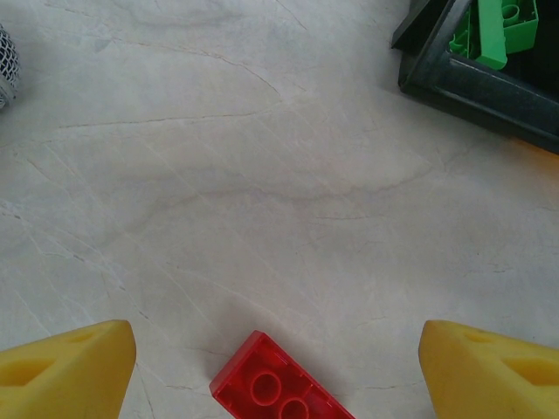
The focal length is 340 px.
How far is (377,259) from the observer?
0.193m

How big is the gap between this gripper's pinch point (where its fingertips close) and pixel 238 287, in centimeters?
7.9

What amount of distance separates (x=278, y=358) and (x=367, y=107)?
0.159 m

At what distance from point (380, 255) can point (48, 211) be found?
170mm

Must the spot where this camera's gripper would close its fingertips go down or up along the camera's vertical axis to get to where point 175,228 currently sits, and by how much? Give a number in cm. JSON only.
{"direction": "up", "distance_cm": 2.6}

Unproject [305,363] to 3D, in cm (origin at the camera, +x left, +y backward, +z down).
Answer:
(-1.5, -16.8, 7.5)

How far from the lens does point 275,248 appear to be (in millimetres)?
180

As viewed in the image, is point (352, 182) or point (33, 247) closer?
point (33, 247)

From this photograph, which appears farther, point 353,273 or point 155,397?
point 353,273

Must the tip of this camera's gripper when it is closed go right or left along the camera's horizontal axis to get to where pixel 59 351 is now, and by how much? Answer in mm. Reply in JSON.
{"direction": "left", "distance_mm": 46}

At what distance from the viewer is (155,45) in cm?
19.2

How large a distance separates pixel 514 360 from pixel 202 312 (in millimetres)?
126

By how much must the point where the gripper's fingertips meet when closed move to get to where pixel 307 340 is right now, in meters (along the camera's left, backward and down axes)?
(-0.015, -0.079, 0.030)

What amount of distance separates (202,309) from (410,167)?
0.151 meters

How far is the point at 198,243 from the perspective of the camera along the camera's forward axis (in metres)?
0.170

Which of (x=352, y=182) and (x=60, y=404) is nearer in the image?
(x=60, y=404)

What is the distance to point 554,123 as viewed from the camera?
205 mm

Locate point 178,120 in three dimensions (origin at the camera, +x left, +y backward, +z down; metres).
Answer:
(0.052, -0.184, -0.048)

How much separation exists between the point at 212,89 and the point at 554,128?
0.677 feet

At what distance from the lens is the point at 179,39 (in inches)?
7.76

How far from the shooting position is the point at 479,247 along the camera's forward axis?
0.214m

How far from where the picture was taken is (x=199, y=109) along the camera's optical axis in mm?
189

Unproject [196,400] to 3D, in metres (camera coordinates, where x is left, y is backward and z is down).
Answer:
(0.035, -0.152, 0.085)

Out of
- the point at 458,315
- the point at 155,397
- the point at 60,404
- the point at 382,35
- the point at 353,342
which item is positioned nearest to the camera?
the point at 60,404

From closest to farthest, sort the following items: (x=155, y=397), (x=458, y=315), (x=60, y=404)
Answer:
(x=60, y=404)
(x=155, y=397)
(x=458, y=315)

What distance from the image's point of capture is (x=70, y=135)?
0.167 metres

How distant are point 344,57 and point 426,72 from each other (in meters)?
0.058
